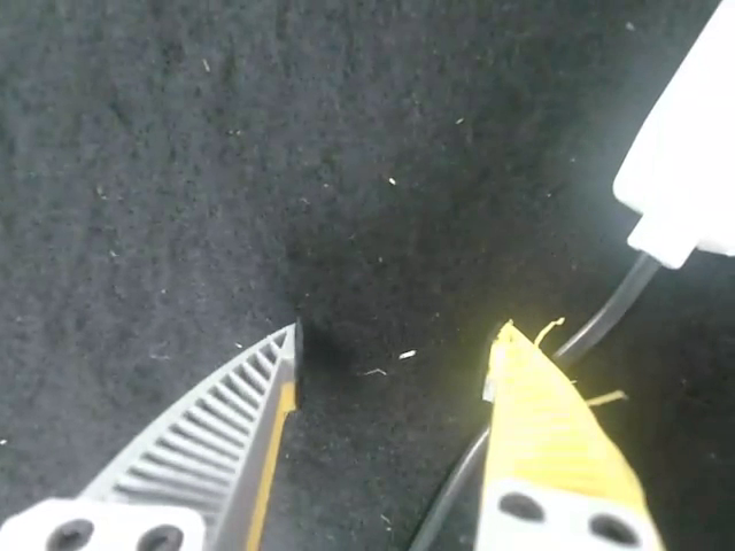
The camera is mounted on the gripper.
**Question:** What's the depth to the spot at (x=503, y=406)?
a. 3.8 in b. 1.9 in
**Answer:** a

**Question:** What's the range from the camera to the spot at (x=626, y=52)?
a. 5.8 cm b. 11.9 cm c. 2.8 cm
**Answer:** b

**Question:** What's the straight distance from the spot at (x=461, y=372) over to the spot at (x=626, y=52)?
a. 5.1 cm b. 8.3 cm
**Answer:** b

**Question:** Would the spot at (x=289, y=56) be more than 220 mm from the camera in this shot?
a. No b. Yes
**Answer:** a

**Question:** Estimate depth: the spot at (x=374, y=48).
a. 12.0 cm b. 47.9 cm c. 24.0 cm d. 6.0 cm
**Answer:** a

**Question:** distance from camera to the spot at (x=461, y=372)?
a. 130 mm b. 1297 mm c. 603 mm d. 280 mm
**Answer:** a

